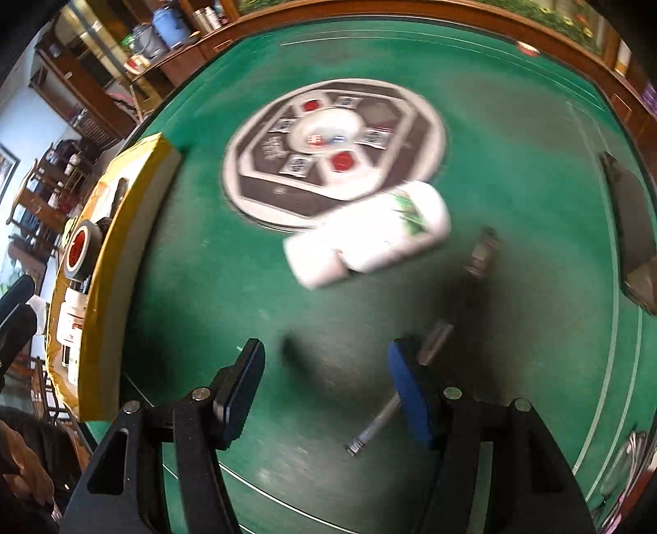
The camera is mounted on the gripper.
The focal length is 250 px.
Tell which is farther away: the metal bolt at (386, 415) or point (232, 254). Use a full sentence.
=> Of the metal bolt at (386, 415) and point (232, 254), the more distant from the viewpoint is point (232, 254).
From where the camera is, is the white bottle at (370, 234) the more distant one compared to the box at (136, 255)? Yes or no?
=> No
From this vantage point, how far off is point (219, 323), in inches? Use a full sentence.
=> The depth of point (219, 323) is 6.1 in.
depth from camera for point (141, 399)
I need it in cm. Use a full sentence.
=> Point (141, 399) has a depth from the camera of 15.0 cm.
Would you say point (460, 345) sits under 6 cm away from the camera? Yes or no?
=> No
